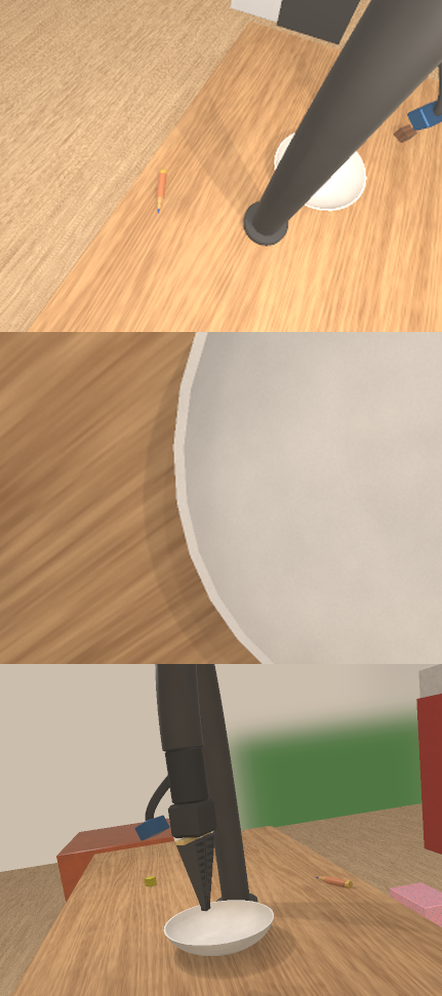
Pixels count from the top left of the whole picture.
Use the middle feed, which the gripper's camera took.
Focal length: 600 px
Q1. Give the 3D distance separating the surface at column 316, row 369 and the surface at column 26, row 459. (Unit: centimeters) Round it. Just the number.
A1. 11

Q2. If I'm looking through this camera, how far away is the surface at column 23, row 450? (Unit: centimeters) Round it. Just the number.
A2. 22

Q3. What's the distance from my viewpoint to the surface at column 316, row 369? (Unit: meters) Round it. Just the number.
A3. 0.20

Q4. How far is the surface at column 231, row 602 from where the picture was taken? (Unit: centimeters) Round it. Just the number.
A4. 19

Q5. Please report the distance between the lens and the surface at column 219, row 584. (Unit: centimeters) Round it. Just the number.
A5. 19

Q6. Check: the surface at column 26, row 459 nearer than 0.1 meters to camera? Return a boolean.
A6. false

